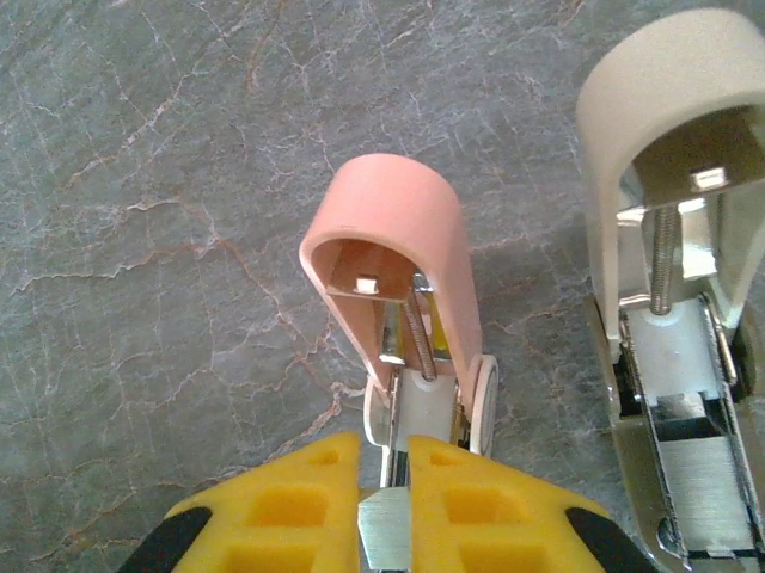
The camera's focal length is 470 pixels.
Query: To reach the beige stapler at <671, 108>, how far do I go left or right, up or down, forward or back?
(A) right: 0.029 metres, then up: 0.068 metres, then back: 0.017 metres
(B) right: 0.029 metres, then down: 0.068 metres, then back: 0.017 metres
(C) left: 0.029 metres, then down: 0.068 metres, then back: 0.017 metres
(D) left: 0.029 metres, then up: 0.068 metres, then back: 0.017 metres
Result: A
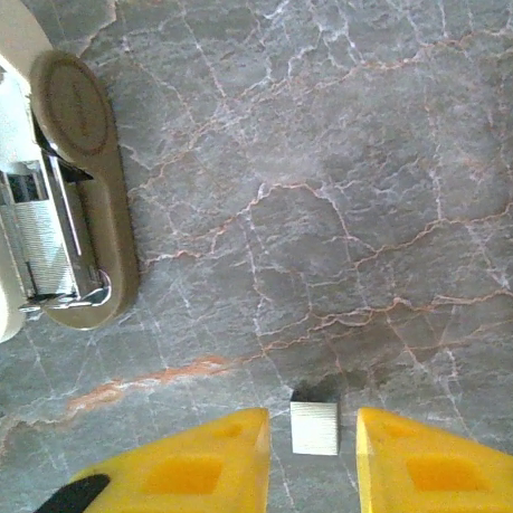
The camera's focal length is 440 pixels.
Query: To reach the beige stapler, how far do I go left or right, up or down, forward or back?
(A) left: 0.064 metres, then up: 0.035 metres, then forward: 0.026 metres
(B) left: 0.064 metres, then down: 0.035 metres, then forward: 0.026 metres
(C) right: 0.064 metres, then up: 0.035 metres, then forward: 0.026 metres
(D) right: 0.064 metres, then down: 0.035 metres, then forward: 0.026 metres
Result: A
